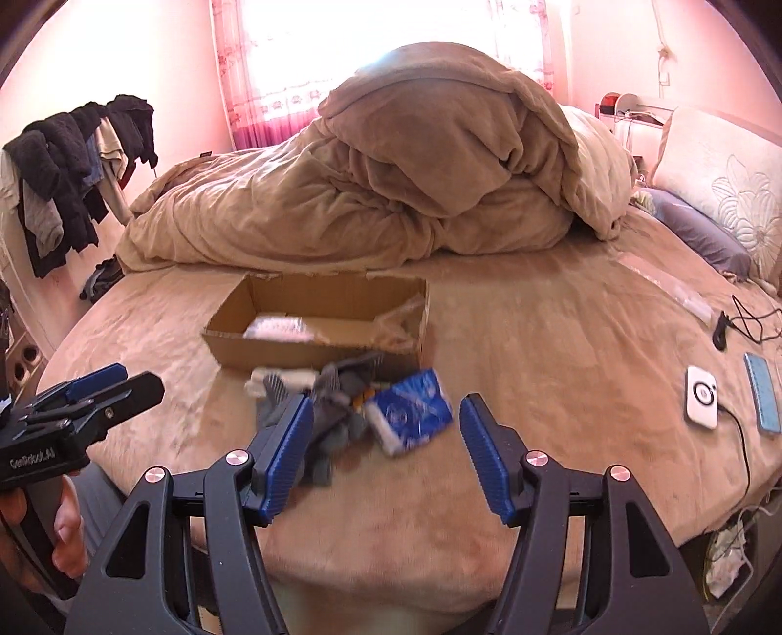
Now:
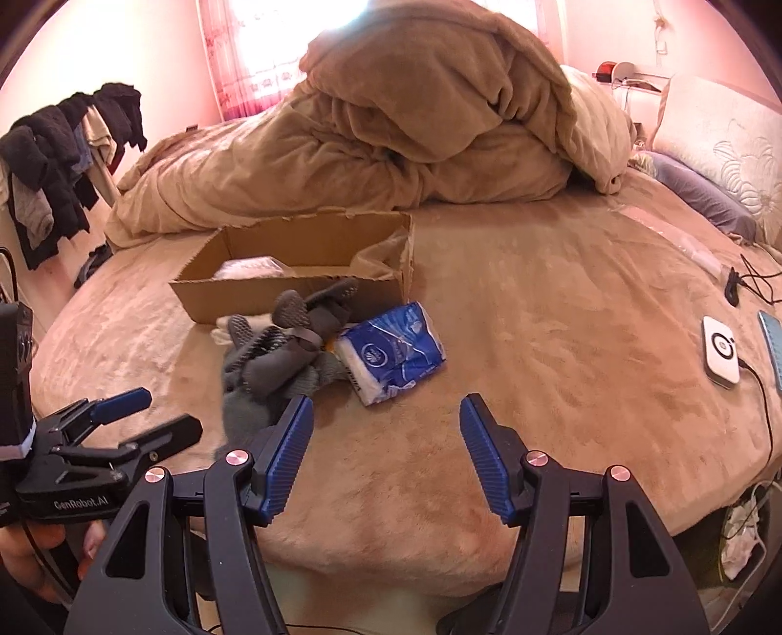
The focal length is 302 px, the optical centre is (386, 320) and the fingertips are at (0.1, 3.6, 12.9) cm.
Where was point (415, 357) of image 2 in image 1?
[429, 416]
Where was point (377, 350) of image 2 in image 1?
[398, 411]
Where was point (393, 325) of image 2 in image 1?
[412, 389]
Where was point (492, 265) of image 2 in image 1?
[496, 324]
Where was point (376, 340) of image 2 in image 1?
[397, 402]
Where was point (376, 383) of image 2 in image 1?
[397, 438]
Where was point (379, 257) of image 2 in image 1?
[397, 321]
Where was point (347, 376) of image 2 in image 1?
[372, 432]
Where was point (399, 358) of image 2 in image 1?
[416, 417]
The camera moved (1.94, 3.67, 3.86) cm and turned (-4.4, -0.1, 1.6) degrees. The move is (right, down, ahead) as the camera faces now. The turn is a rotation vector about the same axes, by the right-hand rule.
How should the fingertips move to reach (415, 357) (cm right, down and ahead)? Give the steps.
Match in image 1: (429, 416)
Lens distortion: too large to triangulate
Depth ≈ 22.7 cm
Right of the camera = (x - centre x) × depth / focal length = (415 - 386) × 22.7 / 302 = 2.2 cm
Down from the camera = (y - centre y) × depth / focal length = (357 - 320) × 22.7 / 302 = 2.8 cm
From the fingertips = (right, down, depth) - fingertips = (2.2, 2.8, 22.7) - (0.1, 3.6, 12.9) = (2.1, -0.8, 9.8) cm
Between the fingers? no
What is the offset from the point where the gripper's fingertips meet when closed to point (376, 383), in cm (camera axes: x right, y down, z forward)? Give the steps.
Match in image 1: (397, 438)
Lens distortion: too large to triangulate
Depth ≈ 21.2 cm
Right of the camera = (x - centre x) × depth / focal length = (376 - 386) × 21.2 / 302 = -0.7 cm
Down from the camera = (y - centre y) × depth / focal length = (383 - 320) × 21.2 / 302 = 4.4 cm
From the fingertips = (right, down, depth) - fingertips = (-0.7, 4.4, 21.2) - (0.1, 3.6, 12.9) = (-0.8, 0.8, 8.3) cm
Between the fingers? no
